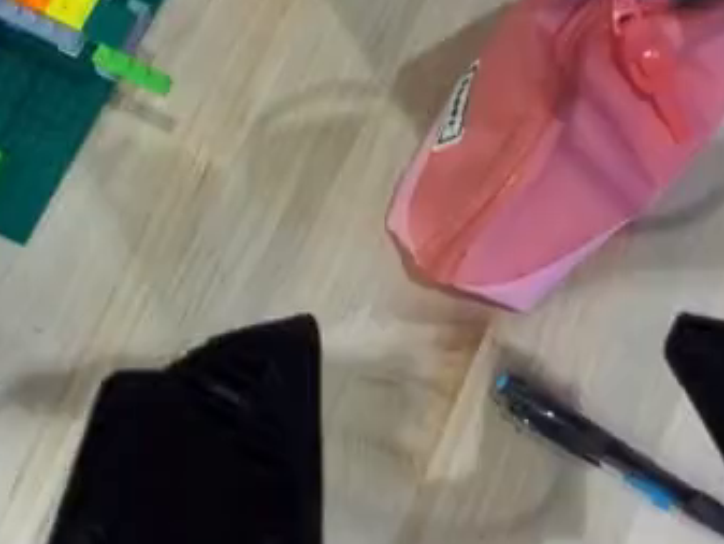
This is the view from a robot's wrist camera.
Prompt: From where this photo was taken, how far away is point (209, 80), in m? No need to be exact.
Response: 0.36

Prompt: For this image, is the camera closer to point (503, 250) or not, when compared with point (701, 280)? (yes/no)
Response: yes

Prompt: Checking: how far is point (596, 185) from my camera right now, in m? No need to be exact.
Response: 0.32

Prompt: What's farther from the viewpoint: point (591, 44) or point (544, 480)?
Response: point (544, 480)

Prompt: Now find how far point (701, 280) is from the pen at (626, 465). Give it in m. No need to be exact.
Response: 0.10

